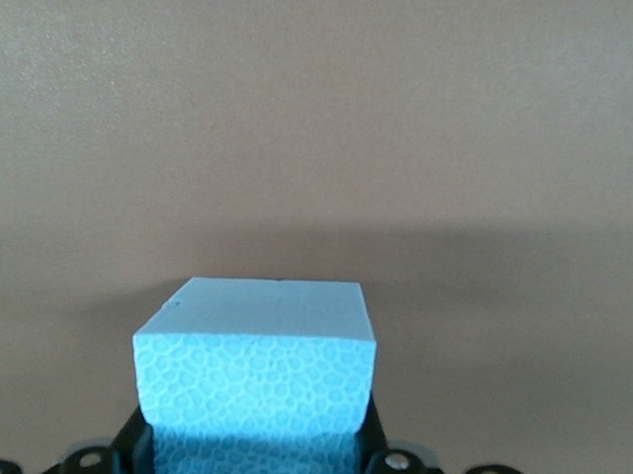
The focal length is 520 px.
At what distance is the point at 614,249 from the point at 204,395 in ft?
0.550

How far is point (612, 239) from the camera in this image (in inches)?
8.07

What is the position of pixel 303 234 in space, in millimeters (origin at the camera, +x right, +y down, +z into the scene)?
(-5, -1, 190)

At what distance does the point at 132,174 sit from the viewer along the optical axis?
0.180 meters

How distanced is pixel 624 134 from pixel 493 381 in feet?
0.354

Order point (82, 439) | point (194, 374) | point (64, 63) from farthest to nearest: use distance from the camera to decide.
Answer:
point (82, 439), point (64, 63), point (194, 374)

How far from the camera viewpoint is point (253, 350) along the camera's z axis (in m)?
0.127

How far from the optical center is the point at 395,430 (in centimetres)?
20.6

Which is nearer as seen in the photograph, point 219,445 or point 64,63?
point 219,445

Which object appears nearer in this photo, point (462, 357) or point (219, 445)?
point (219, 445)

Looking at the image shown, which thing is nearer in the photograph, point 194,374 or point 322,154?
point 194,374

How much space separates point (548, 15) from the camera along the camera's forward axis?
0.189 m

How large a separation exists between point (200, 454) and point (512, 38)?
6.80 inches

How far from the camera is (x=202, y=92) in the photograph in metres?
0.178

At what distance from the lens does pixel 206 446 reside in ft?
0.430

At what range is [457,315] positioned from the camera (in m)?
0.202

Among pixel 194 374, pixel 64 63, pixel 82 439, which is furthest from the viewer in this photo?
pixel 82 439

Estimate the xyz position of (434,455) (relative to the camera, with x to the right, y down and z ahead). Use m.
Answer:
(0.047, 0.087, 0.209)

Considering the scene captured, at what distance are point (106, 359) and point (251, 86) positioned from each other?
11.3cm

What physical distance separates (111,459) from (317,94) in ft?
0.428

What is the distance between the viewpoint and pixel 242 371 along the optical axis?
0.128 meters

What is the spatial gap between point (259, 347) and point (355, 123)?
0.311ft

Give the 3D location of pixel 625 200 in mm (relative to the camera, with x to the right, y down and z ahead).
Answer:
(120, -14, 203)
